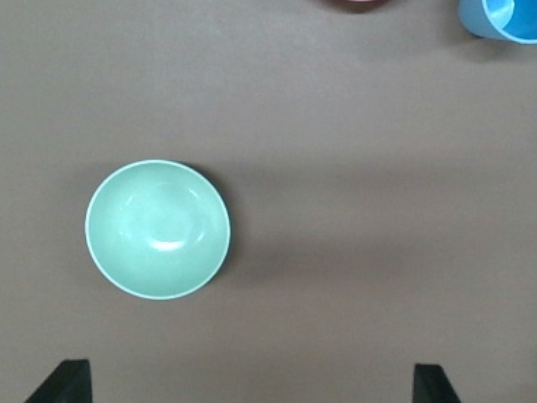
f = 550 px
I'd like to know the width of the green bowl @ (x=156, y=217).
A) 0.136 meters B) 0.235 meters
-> A
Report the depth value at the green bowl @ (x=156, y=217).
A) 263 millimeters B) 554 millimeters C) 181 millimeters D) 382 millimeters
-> B
